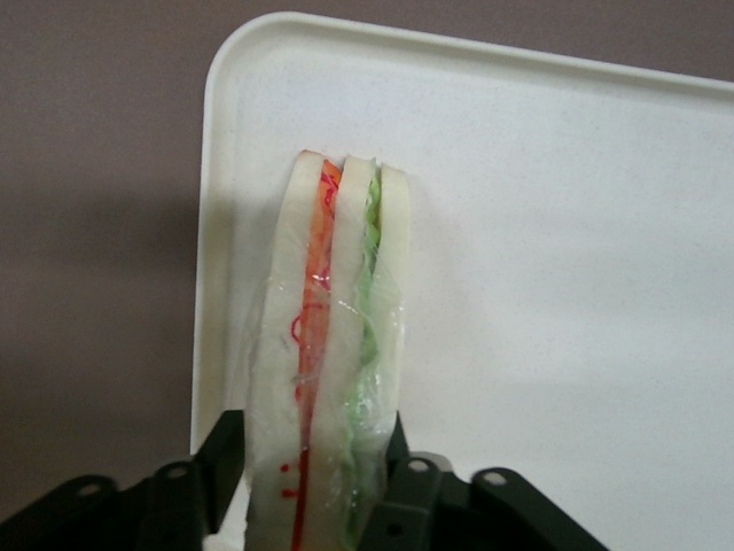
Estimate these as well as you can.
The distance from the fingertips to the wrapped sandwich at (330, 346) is 4 centimeters.
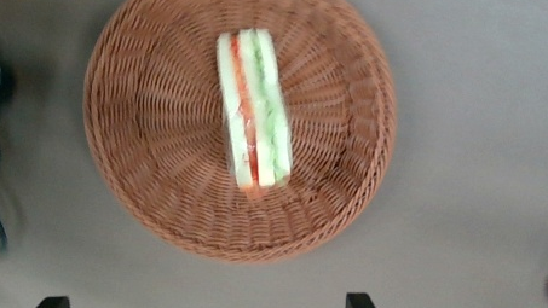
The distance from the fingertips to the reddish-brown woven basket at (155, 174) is 35 centimeters.
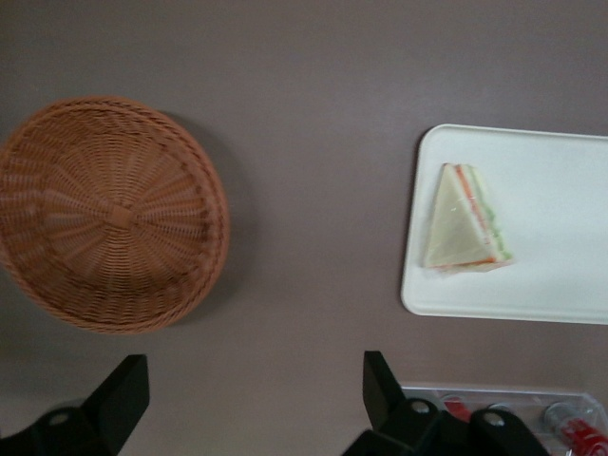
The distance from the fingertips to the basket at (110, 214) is 41 centimeters.
